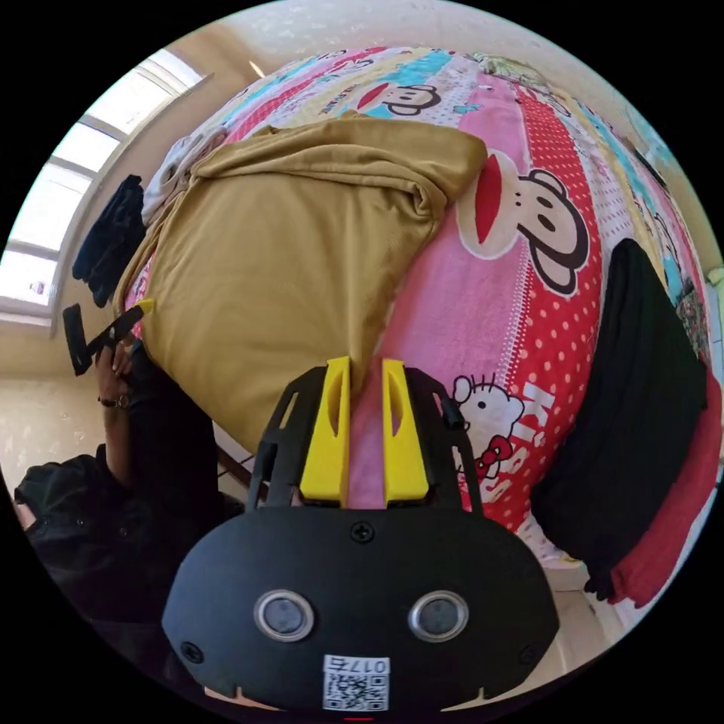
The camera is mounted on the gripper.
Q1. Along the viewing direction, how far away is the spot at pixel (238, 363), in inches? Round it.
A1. 8 in from the camera.

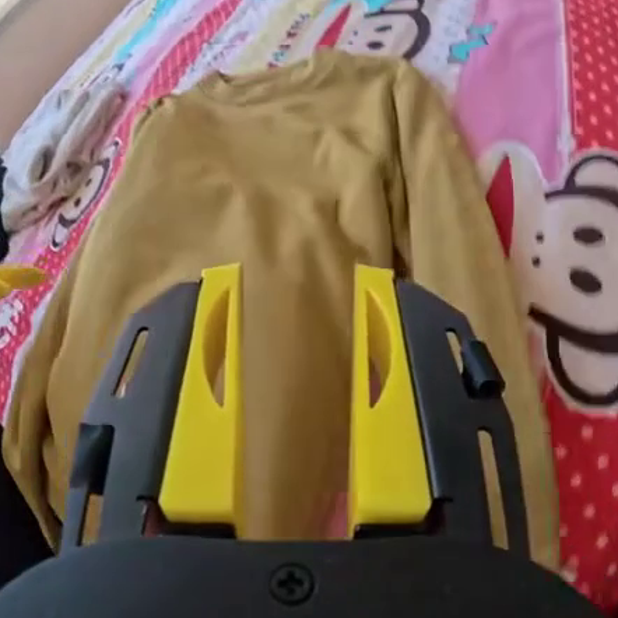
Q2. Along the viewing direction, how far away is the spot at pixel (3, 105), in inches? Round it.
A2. 41 in from the camera.

